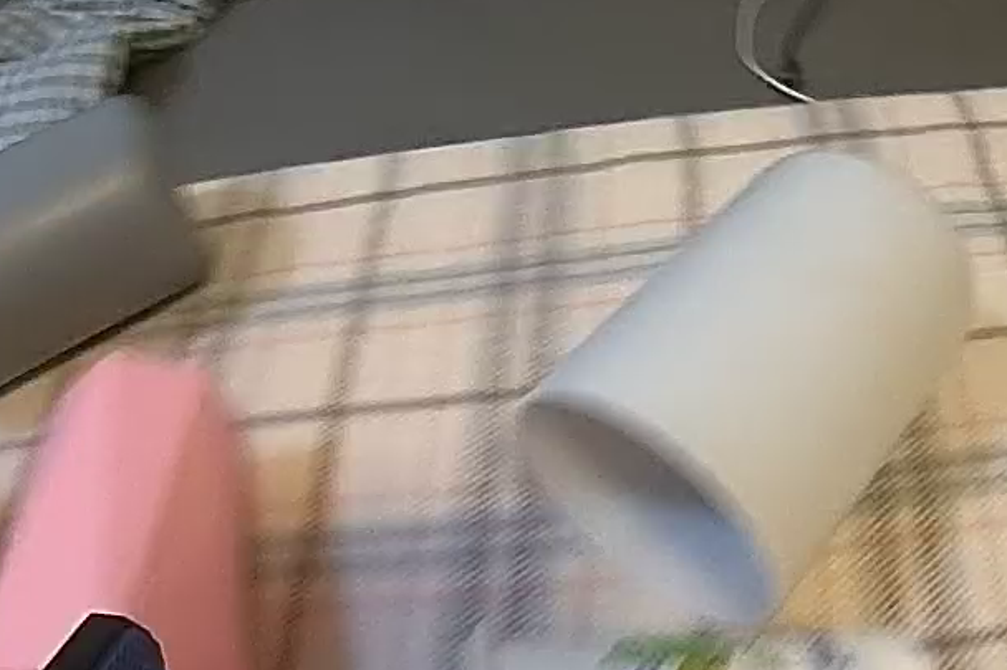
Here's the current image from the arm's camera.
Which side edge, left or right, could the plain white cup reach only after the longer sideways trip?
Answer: Left
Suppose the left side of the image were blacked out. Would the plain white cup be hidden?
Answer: No
